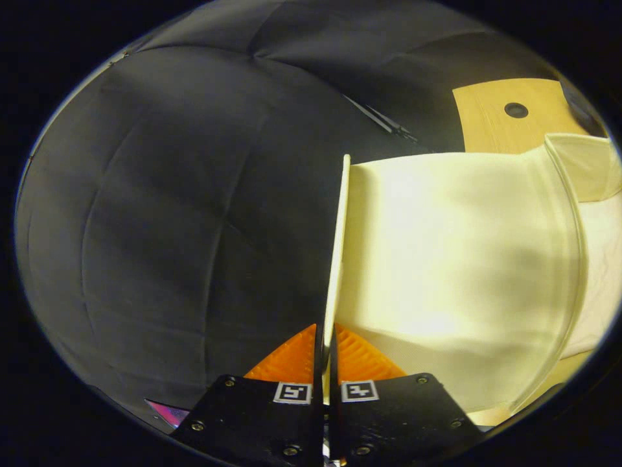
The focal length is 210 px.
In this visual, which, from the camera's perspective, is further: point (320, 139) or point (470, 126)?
point (320, 139)

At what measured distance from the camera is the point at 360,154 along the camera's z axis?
0.63 m

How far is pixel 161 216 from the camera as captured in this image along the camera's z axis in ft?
1.41

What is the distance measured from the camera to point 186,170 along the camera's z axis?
0.45 m

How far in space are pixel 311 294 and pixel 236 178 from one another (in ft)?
1.40

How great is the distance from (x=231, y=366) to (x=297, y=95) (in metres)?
0.95

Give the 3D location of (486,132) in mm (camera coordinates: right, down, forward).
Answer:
(347, -244, 269)

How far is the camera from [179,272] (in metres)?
0.45

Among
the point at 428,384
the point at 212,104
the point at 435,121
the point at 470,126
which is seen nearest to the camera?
the point at 428,384

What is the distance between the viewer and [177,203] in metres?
0.45

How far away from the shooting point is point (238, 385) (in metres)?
0.07

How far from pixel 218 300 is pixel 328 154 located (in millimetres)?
560

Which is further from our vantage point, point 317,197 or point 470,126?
point 317,197

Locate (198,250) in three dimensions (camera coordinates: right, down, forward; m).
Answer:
(-0.281, 0.044, 0.476)

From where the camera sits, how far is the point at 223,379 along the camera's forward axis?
0.222 ft

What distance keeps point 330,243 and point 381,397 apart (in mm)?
568

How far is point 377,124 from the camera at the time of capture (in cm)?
65.7

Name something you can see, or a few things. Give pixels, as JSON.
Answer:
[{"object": "tan wooden board", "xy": [487, 126]}, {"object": "storage box lid", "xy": [337, 259]}, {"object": "open storage box", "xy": [575, 259]}]
